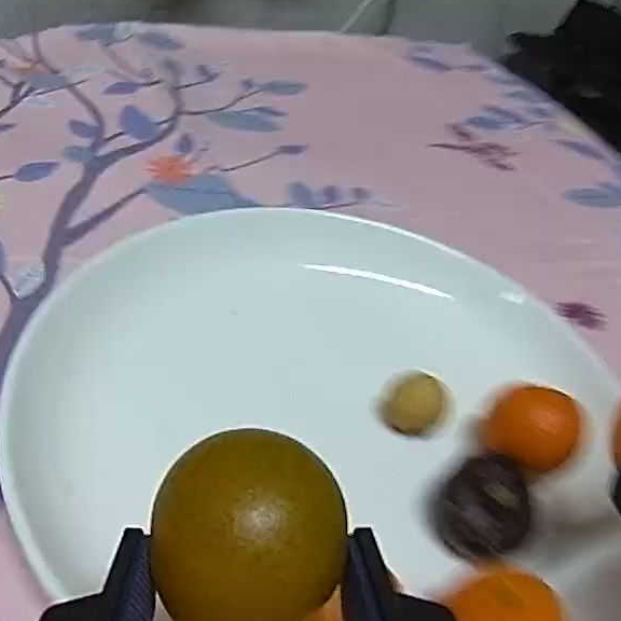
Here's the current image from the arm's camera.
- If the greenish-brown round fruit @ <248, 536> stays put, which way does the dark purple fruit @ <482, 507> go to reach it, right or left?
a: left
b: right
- a
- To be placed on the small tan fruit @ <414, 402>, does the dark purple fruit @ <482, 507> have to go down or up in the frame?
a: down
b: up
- b
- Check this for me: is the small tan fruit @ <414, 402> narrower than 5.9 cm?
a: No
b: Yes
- b
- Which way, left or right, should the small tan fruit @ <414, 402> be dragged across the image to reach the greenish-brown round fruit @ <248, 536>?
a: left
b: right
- a
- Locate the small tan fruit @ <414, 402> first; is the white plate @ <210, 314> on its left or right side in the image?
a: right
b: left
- b
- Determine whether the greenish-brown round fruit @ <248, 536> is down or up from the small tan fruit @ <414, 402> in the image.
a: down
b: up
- a
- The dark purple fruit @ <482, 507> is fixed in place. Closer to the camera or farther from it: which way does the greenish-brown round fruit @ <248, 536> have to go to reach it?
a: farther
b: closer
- a
